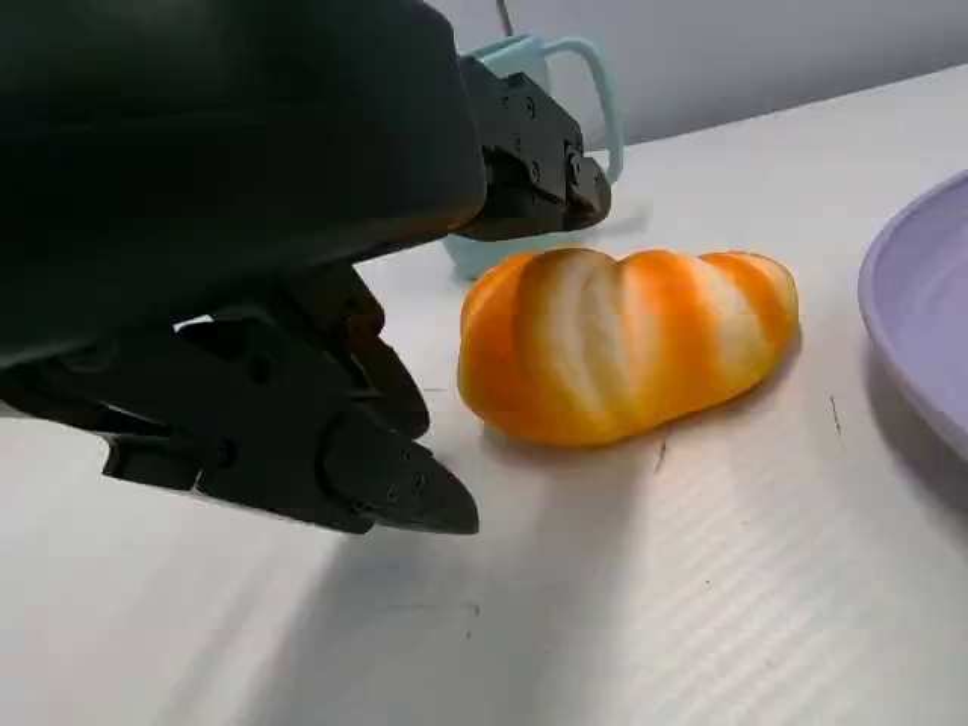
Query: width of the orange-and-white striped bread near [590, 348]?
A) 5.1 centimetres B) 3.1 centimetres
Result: A
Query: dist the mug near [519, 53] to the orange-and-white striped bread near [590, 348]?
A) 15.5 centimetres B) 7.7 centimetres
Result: A
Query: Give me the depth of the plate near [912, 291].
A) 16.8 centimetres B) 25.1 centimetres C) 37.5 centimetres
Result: A
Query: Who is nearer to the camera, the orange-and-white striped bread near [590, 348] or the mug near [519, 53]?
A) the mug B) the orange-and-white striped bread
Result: B
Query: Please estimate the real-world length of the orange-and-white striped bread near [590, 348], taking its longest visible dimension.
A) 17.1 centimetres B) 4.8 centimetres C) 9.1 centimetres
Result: C
